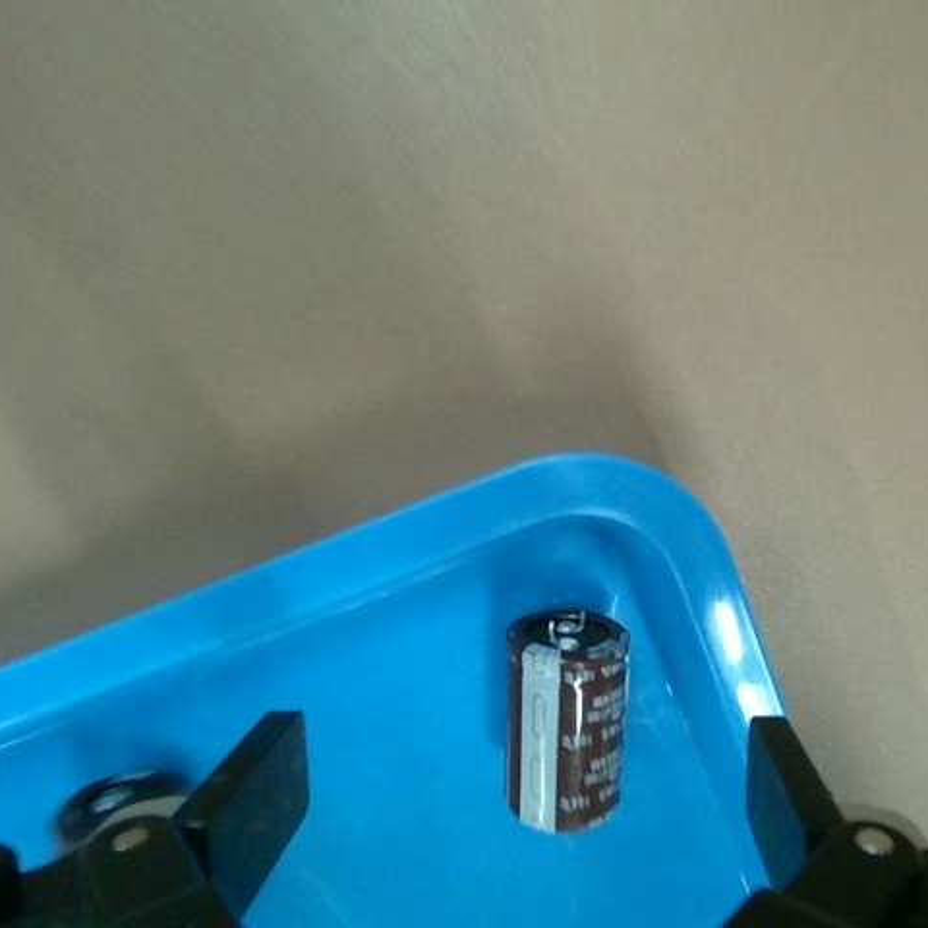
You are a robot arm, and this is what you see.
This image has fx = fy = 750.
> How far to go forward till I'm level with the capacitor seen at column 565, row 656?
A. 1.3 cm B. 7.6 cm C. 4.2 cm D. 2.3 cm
A
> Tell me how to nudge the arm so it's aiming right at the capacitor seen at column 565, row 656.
0.8 cm to the right, then 1.8 cm up.
